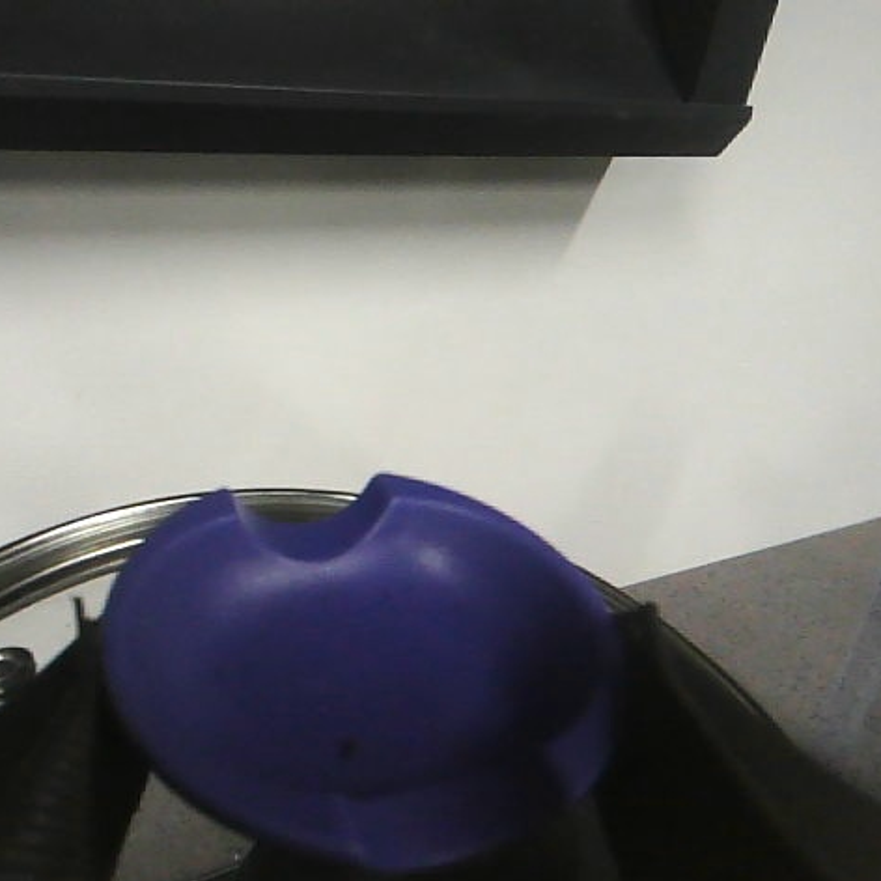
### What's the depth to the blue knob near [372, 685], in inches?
4.3 in

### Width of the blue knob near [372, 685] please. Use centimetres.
5.8 cm

